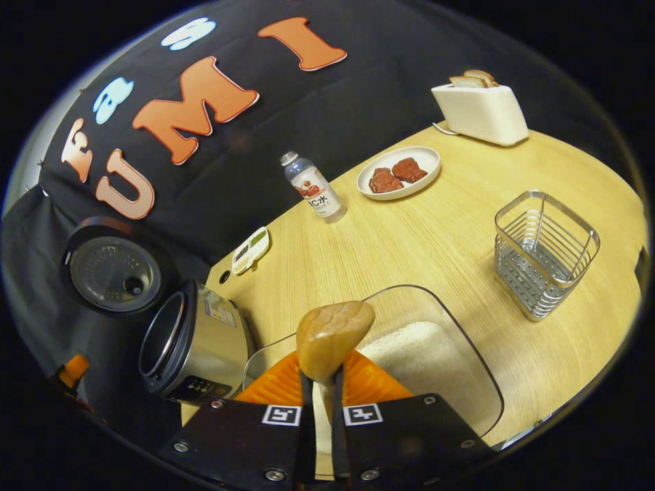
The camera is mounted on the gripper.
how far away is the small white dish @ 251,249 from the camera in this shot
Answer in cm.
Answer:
It's roughly 66.9 cm from the lens.
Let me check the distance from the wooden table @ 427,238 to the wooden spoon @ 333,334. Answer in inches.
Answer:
Close to 11.5 in.
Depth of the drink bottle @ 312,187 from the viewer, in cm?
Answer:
Maybe 43.7 cm.
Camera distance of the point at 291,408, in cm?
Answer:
The camera is 6.3 cm from the point at 291,408.
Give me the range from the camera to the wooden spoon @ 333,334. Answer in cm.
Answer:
Around 9.0 cm.
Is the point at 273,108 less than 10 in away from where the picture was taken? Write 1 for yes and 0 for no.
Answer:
0
